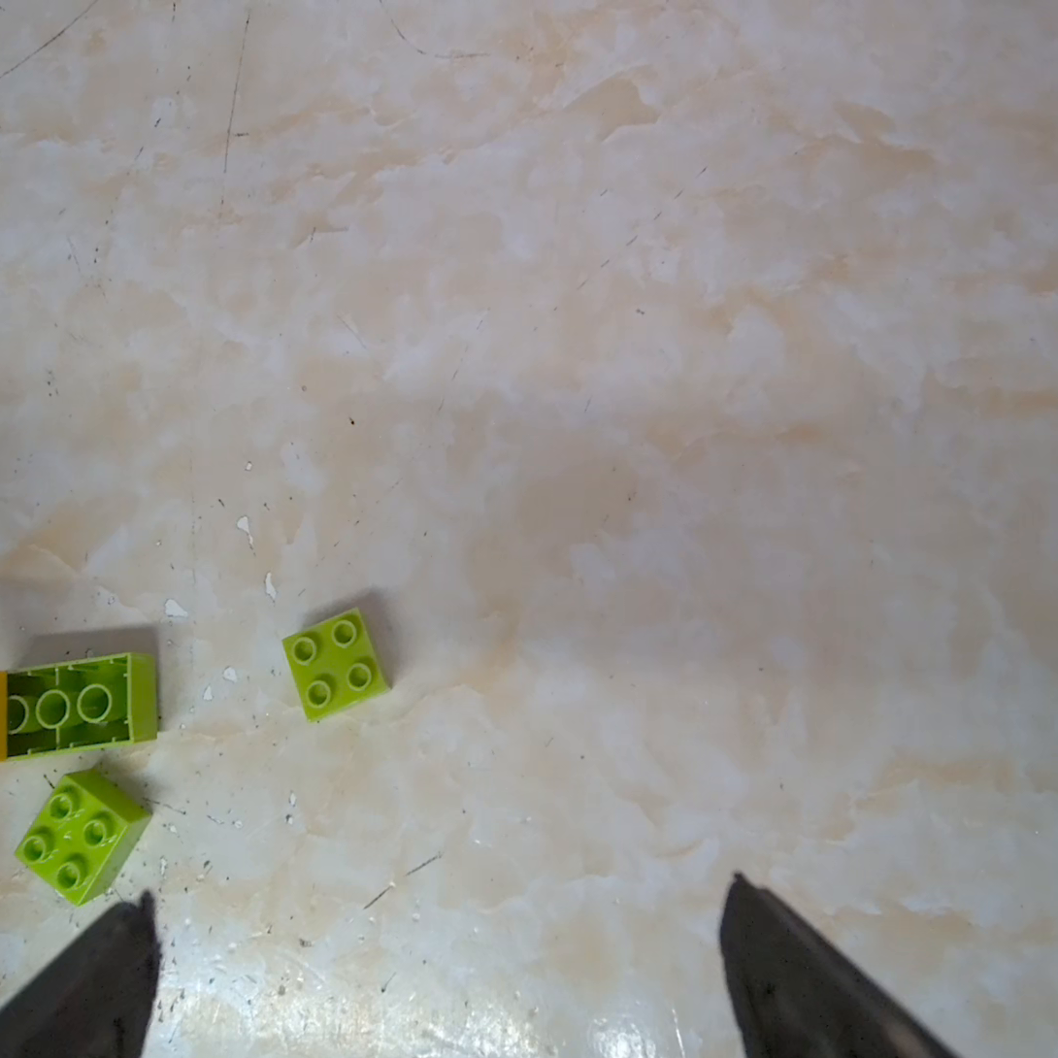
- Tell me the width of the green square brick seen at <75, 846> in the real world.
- 3.4 cm, roughly.
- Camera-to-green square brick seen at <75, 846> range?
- It's about 24.1 cm away.
